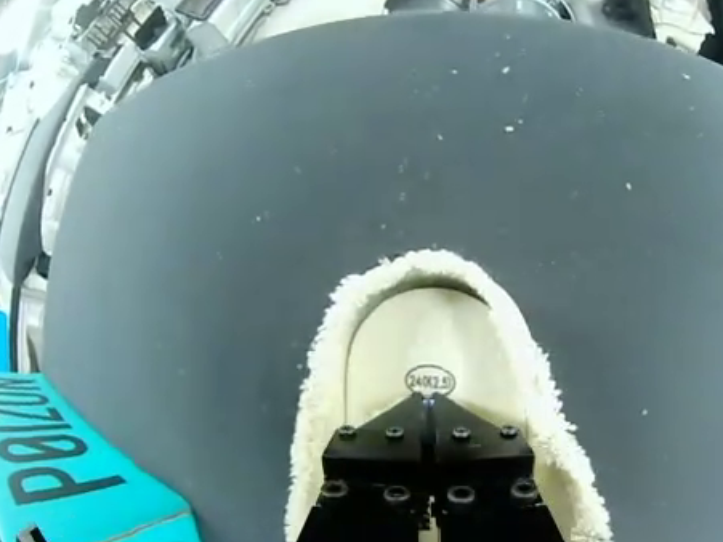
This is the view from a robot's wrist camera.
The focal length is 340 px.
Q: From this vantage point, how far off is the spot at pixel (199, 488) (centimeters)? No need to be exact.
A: 17 cm
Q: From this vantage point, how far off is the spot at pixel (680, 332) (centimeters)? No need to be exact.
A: 10 cm
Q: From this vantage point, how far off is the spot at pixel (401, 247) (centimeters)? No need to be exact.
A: 15 cm
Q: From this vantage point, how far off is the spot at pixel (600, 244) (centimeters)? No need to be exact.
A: 12 cm
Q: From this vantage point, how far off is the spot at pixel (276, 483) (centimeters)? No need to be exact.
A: 15 cm
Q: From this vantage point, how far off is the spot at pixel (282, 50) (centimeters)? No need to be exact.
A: 22 cm
